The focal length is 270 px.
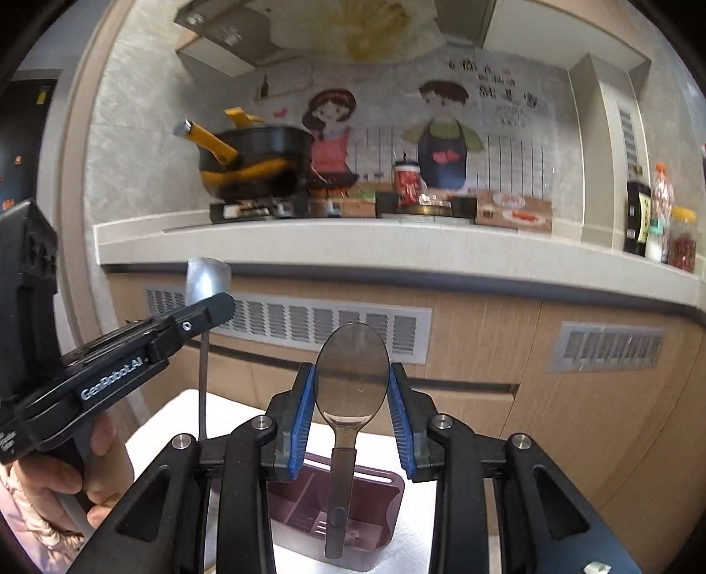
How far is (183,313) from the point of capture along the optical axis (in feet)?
0.435

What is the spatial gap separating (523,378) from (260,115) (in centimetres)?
114.0

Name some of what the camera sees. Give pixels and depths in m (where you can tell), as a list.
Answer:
- spoon (352, 375): 0.115 m
- purple utensil caddy (380, 521)
- white cloth (177, 424): 0.384 m

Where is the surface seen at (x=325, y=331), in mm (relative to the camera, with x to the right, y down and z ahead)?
(-36, 45, 382)

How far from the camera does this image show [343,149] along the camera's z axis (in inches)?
31.99

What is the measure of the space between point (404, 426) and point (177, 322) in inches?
4.74

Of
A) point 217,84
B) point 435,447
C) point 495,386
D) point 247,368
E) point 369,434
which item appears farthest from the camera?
point 217,84

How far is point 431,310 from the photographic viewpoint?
0.335 m

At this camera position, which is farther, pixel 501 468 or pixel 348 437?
pixel 348 437

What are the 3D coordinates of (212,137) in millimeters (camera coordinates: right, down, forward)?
(-253, -293, 382)

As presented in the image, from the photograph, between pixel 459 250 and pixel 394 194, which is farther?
pixel 394 194

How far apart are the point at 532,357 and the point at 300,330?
1.113 feet

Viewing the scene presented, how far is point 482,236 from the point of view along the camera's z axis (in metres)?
0.269

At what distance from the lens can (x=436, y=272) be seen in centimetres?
29.8

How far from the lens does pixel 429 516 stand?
0.835 feet

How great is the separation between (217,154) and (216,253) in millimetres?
244

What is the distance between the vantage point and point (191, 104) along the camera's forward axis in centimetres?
65.7

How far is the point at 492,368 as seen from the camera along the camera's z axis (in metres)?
0.335
